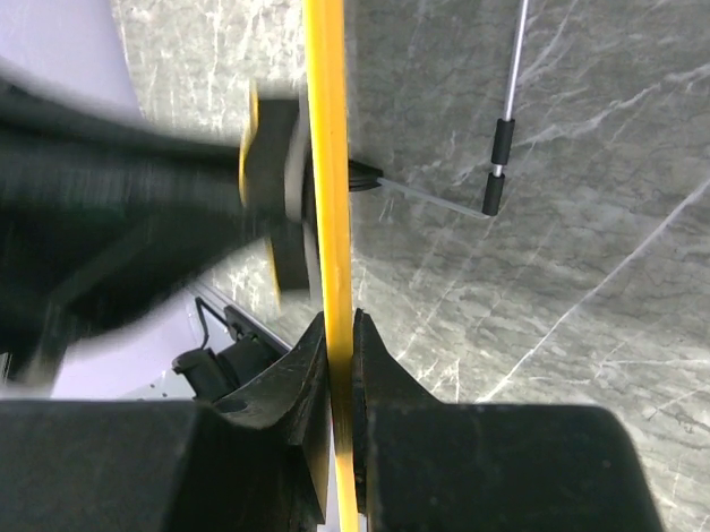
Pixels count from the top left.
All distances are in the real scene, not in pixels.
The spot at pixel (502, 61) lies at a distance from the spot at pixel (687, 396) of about 22cm.
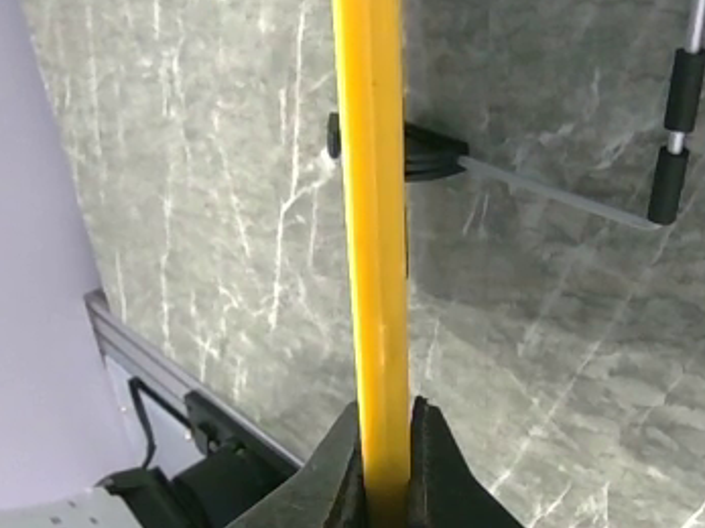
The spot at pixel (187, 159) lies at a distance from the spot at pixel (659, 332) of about 36cm.
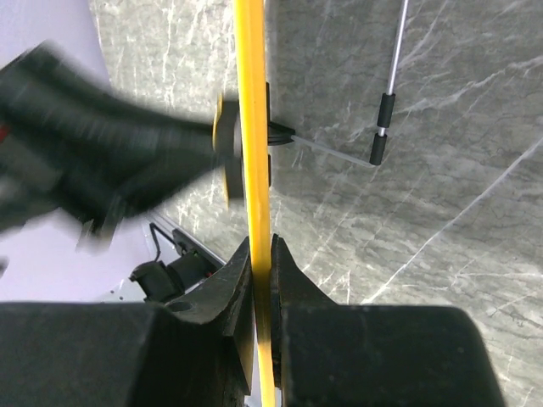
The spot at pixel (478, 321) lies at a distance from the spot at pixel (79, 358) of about 34cm.
